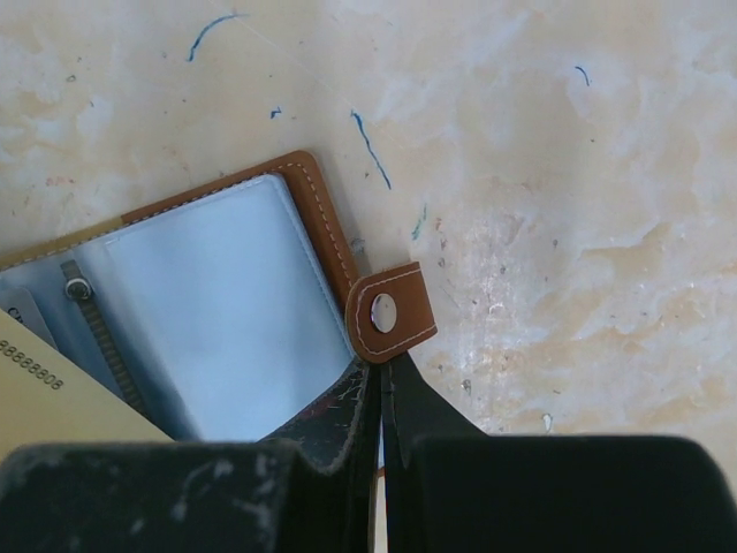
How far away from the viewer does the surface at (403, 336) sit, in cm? Looks like 14.1cm.
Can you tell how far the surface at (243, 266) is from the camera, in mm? About 148mm.
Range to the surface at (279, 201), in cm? 14.7cm.
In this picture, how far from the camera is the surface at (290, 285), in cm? 14.9cm from the camera.
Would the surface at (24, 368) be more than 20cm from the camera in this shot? No
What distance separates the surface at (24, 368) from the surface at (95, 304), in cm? Roughly 2.5cm in a straight line.
